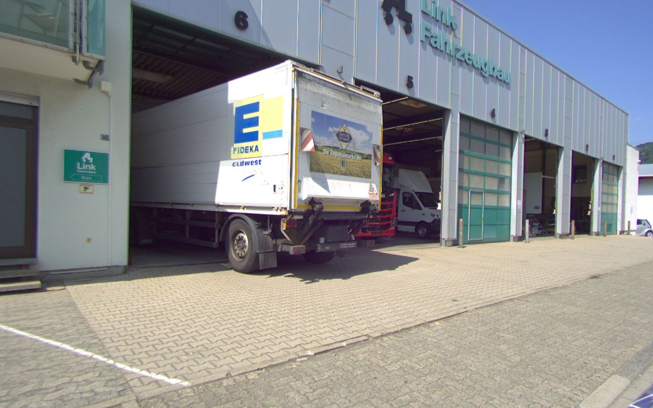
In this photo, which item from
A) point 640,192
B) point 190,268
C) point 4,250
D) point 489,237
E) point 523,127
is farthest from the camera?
point 640,192

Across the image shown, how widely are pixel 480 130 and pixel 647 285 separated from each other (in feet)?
28.3

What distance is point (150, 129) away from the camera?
10160 millimetres

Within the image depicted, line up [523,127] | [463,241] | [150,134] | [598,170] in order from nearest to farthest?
[150,134], [463,241], [523,127], [598,170]

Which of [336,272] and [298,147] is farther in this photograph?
[336,272]

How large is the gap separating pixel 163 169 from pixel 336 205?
190 inches

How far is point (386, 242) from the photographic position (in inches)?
587

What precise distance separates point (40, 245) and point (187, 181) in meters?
3.12

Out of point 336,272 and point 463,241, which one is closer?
point 336,272

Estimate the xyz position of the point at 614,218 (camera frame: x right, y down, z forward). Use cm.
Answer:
(1992, 95, 2699)

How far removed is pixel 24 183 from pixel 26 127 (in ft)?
2.79

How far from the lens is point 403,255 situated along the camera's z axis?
10.8 meters

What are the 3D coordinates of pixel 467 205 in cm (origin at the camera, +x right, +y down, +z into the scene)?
(540, 6, 1503)

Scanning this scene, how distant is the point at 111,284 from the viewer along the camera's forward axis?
6.24 meters

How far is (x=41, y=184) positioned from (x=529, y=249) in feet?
46.7

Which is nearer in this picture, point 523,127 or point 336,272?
point 336,272

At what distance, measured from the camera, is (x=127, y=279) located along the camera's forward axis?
661 cm

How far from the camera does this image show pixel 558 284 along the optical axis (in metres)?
7.81

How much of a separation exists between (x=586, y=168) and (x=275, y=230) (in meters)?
35.2

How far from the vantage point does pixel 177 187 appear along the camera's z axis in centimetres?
908

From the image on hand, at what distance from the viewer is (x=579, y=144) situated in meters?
21.8

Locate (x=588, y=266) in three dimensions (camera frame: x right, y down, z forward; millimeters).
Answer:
(6992, 1607, 10378)

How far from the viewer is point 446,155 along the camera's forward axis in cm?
1396
